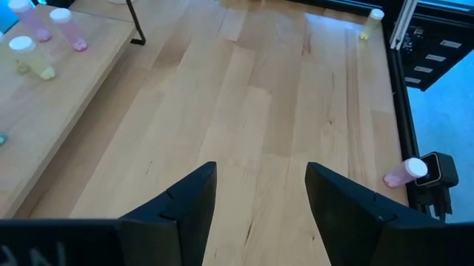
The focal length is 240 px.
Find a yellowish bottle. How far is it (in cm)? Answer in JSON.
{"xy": [22, 43], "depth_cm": 31.9}
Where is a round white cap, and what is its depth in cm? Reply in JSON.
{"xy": [415, 165], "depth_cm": 32.5}
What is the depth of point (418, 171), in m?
0.320
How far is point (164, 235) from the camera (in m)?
0.054
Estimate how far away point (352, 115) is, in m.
0.437
